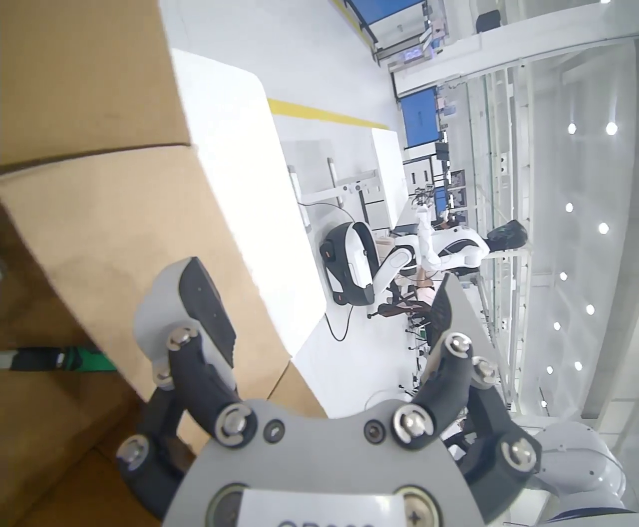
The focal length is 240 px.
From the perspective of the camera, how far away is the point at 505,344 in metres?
5.952

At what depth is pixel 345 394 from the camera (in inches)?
89.10

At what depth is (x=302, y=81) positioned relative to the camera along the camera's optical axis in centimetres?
200.5

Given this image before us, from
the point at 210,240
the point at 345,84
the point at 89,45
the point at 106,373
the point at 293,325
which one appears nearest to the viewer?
the point at 89,45

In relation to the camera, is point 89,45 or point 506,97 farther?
point 506,97

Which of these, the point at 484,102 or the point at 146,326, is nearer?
the point at 146,326

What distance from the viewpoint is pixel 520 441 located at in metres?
0.061

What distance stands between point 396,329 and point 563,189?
189.58 inches

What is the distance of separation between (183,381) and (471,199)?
23.006 feet

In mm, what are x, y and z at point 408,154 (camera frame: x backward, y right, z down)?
(-5693, 1963, -2604)

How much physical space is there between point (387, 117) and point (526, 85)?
2904 millimetres

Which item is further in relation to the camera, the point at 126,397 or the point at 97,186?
the point at 126,397

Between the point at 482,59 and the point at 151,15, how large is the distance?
6.077 metres

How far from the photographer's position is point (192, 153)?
0.593 ft

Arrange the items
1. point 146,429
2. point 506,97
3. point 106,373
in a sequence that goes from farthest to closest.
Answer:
point 506,97 → point 106,373 → point 146,429

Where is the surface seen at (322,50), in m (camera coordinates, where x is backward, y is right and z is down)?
(-2.384, -0.044, -2.216)

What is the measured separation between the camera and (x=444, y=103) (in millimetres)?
5319

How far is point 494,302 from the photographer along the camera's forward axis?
581.1 centimetres

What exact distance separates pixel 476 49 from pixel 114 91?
6180mm

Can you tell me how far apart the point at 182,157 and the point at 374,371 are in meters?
3.170

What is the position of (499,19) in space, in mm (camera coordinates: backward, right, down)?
(-3732, 3078, -4346)

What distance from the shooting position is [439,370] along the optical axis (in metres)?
0.073

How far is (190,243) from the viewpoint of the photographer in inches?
7.05
